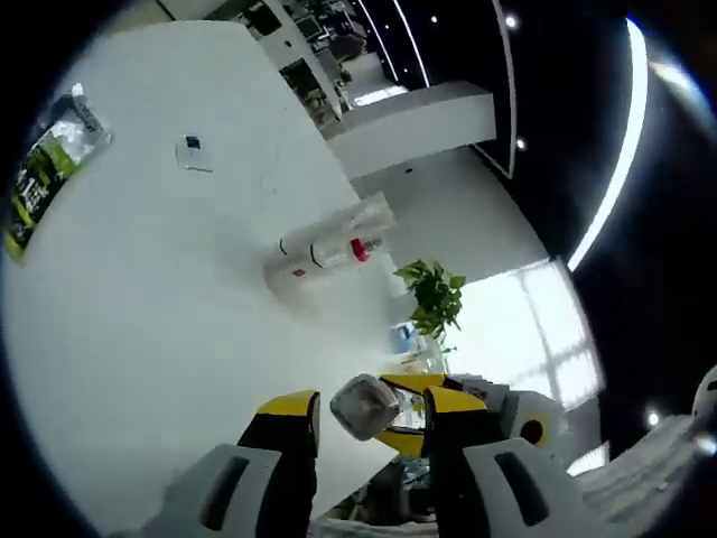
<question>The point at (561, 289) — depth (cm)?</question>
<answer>204.6 cm</answer>
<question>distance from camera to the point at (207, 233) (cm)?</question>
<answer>21.9 cm</answer>
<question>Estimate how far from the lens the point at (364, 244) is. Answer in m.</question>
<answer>0.333 m</answer>
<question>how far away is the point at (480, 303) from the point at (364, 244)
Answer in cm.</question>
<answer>236.5 cm</answer>
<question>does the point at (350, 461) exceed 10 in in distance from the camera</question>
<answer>yes</answer>
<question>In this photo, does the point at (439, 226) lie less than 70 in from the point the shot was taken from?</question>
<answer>no</answer>
